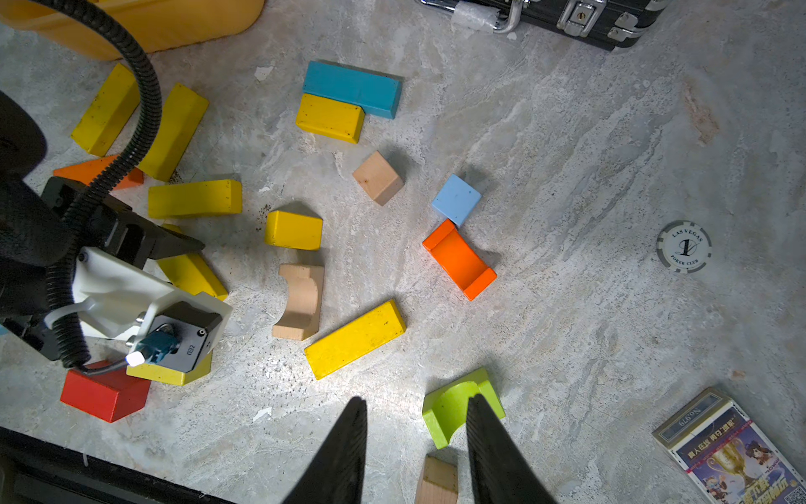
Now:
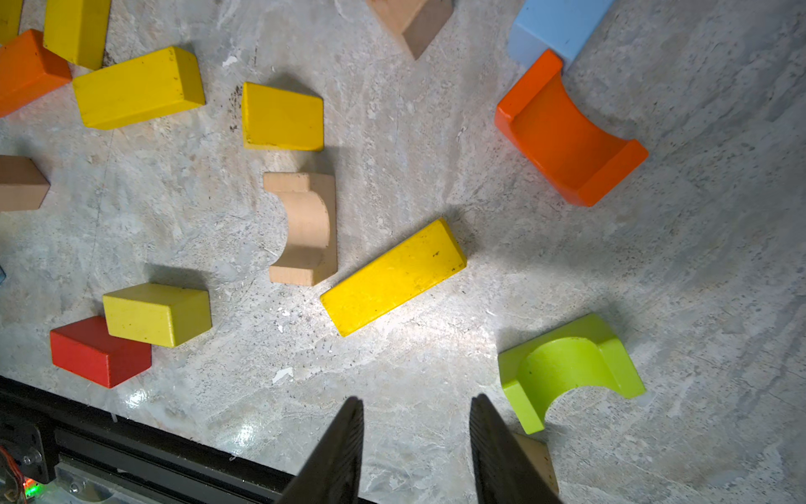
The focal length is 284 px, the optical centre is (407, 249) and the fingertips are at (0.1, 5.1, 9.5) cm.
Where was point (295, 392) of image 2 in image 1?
[271, 429]
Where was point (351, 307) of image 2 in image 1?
[325, 358]
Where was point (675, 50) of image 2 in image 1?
[516, 220]
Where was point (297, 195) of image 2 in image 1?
[299, 279]
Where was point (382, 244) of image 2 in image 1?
[351, 314]
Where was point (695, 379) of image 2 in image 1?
[544, 413]
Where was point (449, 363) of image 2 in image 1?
[391, 403]
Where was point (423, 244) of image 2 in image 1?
[379, 316]
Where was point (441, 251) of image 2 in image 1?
[389, 321]
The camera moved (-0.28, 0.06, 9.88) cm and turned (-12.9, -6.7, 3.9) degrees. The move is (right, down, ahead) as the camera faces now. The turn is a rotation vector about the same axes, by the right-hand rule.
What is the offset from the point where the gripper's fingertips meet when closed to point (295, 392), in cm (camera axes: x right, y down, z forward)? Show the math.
Same point in image 1: (271, 429)
Lens distortion: small, but non-square pixels can throw off triangulation
Depth ≈ 21.4 cm
Right of the camera ≈ -8.5 cm
Down from the camera ≈ 10.1 cm
From the fingertips = (right, down, depth) − fingertips = (-8.5, 10.1, 21.4) − (0.1, 5.1, 9.5) = (-8.6, 5.0, 11.9) cm
Is that point where the fingertips would close? no
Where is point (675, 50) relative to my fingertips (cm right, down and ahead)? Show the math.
Same point in image 1: (516, 220)
Lens distortion: small
With the camera's turn undone = (516, 220) rotated by (12.9, 6.7, -3.9) degrees = (559, 139)
Shift in x = 559 − 675 = -116 px
Pixels from centre = 559 − 407 = 152 px
Depth = (focal length × move right − pixels from centre × move ahead) ÷ shift = (284 × (-0.28) − 152 × 9.88) ÷ (-116) = (-79.52 − 1501.76) ÷ (-116) = -1581.28 ÷ (-116) = 13.6 cm
Right of the camera ≈ 12.9 cm
Down from the camera ≈ -9.0 cm
From the fingertips = (right, down, depth) − fingertips = (12.9, -9.0, 13.6) − (0.1, 5.1, 9.5) = (12.8, -14.1, 4.1) cm
Is that point where the fingertips would close? no
